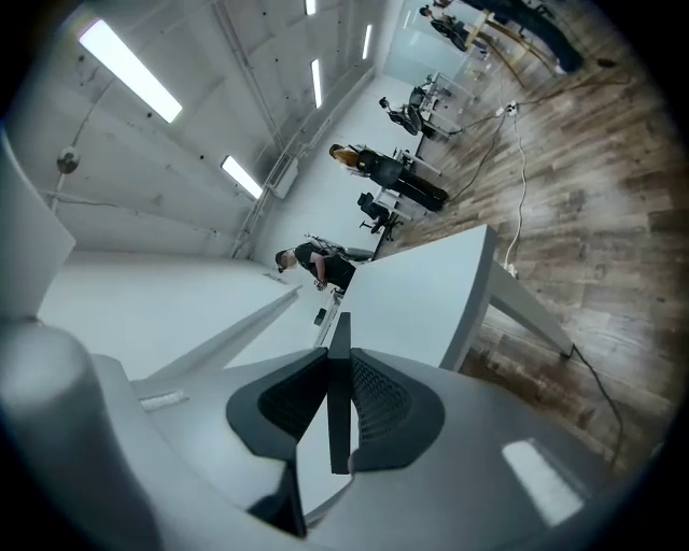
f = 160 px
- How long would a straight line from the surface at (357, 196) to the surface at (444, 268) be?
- 4.33 metres
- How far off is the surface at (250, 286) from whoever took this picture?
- 2.20 metres
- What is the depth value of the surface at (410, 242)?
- 2.22 metres
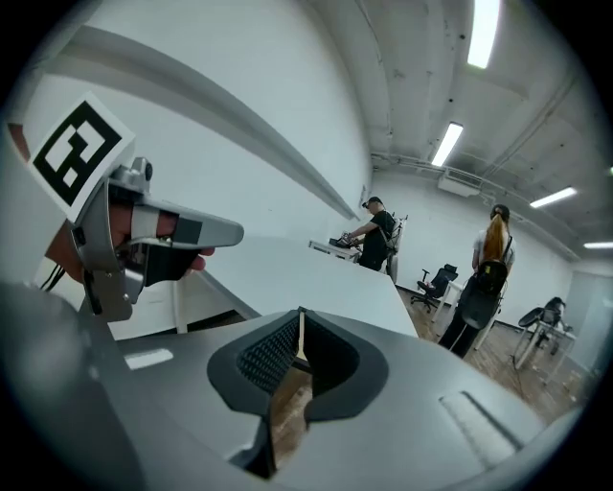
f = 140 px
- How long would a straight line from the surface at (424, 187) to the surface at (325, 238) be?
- 3.29 metres
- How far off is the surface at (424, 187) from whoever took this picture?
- 3.06 metres
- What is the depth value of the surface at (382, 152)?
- 2.81 metres
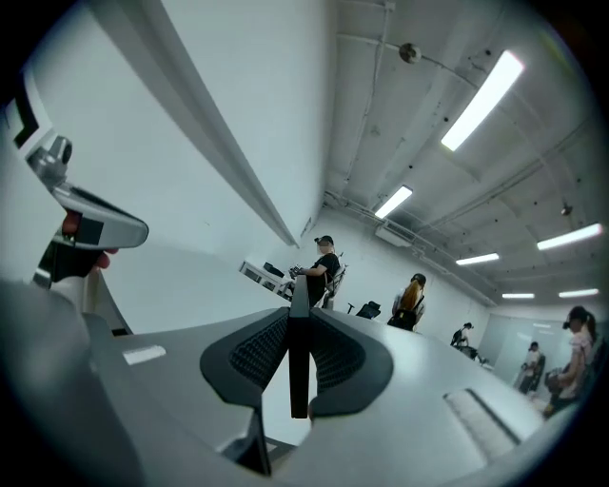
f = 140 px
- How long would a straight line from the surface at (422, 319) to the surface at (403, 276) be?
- 1.60 metres
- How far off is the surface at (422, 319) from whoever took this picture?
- 3.41 metres
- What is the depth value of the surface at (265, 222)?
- 1.83 metres
